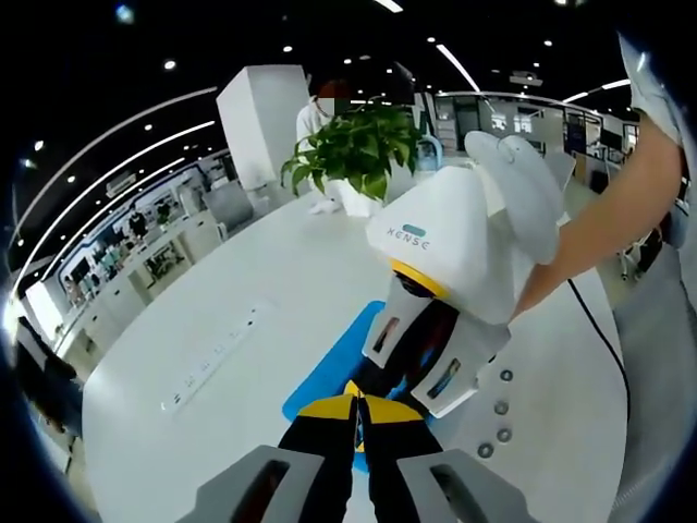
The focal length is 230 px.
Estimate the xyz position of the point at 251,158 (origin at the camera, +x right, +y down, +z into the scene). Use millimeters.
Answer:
(-1257, -1408, 2137)

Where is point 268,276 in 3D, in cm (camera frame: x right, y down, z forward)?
(-21.7, -1.6, 50.7)

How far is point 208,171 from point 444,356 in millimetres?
4918

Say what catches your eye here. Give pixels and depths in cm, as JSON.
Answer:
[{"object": "potted plant", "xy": [355, 147], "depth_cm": 47.6}, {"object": "white power strip", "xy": [218, 355], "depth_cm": 33.4}, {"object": "container", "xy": [321, 381], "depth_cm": 22.1}, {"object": "washers", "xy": [501, 409], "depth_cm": 18.6}]

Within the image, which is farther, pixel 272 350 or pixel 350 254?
pixel 350 254

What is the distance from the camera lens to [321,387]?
0.220m

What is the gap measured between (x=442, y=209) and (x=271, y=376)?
301 millimetres

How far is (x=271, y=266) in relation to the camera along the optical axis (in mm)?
540

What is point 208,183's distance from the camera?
3.422 m

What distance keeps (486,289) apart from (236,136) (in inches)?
115.67

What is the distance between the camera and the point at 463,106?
11.604ft

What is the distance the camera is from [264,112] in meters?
1.791

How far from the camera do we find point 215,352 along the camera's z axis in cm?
34.0

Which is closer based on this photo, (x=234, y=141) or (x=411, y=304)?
(x=411, y=304)

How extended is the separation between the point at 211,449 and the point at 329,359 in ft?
0.709

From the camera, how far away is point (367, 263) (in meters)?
0.461

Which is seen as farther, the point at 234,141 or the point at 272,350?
the point at 234,141

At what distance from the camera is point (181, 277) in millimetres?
666
